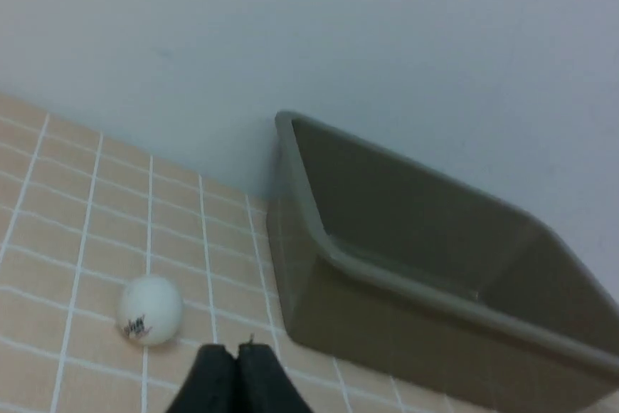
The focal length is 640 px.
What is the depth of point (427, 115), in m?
0.592
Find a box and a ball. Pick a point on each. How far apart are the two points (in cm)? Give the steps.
Box: at (447, 302), depth: about 40.1 cm
Ball: at (150, 308), depth: about 36.8 cm
Gap across the image: about 18.2 cm
Depth gap = 40.1 - 36.8 = 3.3 cm
Straight-line distance = sqrt(gap across the image^2 + depth gap^2) = sqrt(18.2^2 + 3.3^2) = 18.5 cm
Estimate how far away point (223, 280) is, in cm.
48.4
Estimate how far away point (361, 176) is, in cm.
59.1
